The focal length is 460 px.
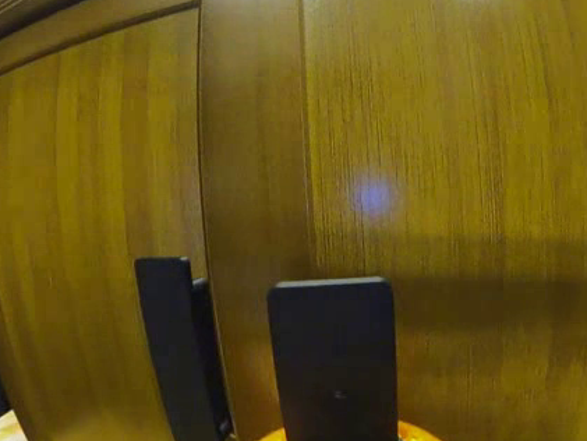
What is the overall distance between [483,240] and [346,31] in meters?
0.103

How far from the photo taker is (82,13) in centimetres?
24.4

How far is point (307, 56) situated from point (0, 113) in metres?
0.255

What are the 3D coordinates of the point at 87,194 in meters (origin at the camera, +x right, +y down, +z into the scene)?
(-0.125, -0.018, 0.250)

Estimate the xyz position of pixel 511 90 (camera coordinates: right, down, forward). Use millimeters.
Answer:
(79, -56, 146)

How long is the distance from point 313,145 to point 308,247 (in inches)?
1.63

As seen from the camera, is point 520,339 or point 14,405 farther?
point 14,405

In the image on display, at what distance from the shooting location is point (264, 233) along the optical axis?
0.508 ft

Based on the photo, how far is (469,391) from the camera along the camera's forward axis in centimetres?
16.2

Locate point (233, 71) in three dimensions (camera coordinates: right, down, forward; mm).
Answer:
(-22, -60, 151)

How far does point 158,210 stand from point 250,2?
13.2cm

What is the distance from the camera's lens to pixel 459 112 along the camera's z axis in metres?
0.150

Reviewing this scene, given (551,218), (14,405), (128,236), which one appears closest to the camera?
(551,218)

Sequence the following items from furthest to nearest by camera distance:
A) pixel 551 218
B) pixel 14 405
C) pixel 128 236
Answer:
pixel 14 405 > pixel 128 236 > pixel 551 218

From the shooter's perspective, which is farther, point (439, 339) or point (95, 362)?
point (95, 362)

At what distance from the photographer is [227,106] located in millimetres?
153

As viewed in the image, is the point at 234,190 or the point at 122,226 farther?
the point at 122,226

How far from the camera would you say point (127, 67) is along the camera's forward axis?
23.4 centimetres

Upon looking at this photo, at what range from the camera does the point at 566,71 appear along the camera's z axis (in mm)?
140

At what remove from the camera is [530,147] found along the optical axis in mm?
148

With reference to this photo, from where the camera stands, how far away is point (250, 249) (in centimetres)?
15.5

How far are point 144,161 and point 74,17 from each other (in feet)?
0.444

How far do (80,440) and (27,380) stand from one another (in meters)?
0.067
